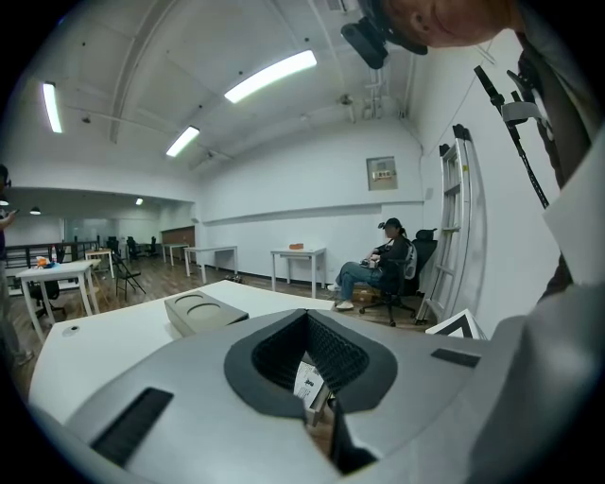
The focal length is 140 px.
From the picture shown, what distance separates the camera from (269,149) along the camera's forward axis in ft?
9.159

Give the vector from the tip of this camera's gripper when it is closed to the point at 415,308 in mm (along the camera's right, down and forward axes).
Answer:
(1474, 873, 1419)

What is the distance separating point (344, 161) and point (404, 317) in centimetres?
248.4

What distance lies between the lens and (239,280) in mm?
2712

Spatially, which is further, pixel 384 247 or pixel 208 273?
pixel 208 273

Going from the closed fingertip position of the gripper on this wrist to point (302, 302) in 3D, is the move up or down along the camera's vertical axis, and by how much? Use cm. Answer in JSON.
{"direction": "down", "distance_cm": 16.8}

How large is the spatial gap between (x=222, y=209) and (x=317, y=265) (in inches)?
111.06

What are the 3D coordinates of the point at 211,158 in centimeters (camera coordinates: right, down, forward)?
(-224.2, -195.7, 282.6)

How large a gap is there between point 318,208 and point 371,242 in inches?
43.35

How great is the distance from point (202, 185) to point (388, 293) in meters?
5.373

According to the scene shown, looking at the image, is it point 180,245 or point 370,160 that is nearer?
point 370,160

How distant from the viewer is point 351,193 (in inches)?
87.92

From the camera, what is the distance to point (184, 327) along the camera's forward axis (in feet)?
0.711

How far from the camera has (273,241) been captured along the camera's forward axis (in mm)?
2946

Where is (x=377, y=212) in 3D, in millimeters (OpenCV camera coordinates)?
(1182, -443, 2158)

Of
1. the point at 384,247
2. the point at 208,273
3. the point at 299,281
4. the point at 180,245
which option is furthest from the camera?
the point at 180,245

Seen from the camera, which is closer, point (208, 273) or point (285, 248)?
point (285, 248)

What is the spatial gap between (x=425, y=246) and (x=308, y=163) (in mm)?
2288

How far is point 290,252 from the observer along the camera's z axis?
83.51 inches

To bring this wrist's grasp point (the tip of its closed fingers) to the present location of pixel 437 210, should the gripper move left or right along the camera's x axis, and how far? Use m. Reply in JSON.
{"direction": "right", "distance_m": 1.796}

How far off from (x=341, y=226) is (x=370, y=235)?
0.498 metres

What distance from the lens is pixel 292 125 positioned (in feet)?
7.776

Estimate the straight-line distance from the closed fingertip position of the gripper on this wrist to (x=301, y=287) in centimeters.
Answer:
262.4

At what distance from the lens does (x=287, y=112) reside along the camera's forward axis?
83.89 inches

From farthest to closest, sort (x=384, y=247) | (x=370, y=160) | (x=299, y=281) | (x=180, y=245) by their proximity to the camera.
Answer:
(x=180, y=245) → (x=299, y=281) → (x=370, y=160) → (x=384, y=247)

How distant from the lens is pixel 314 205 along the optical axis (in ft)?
8.164

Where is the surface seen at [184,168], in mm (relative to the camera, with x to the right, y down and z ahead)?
(-3613, -2142, 3327)
